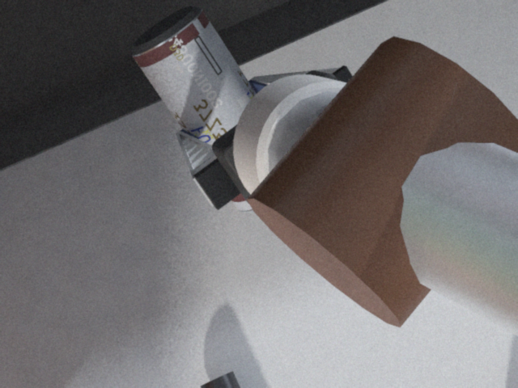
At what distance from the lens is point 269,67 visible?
0.88 metres

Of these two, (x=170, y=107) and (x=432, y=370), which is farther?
(x=432, y=370)

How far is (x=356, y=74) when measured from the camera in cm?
47.5

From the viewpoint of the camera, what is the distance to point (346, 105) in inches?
17.96

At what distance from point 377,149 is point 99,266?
45.2 centimetres

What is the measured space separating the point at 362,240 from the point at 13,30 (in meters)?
0.37

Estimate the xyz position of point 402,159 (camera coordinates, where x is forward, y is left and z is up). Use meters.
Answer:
(0.435, -0.056, 0.014)

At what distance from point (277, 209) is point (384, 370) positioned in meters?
0.42

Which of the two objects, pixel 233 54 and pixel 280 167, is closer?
pixel 280 167

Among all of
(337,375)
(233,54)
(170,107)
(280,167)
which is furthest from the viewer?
(233,54)

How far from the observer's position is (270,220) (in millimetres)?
474

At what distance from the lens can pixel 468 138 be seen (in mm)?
438

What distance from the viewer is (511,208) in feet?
1.33

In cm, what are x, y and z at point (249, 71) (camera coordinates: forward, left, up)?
(87.6, 0.7, 9.7)

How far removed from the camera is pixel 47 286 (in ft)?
2.78

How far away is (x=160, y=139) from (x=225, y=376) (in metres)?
0.19

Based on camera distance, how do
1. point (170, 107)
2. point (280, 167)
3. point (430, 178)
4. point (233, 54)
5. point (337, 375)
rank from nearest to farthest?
point (430, 178) < point (280, 167) < point (170, 107) < point (337, 375) < point (233, 54)

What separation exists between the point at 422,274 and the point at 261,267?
41.7 cm

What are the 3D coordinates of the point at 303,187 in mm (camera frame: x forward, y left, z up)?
(440, -18, 2)

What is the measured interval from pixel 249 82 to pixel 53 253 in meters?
0.23

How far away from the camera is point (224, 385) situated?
80.7cm

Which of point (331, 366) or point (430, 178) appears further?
point (331, 366)

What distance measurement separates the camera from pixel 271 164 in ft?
1.73
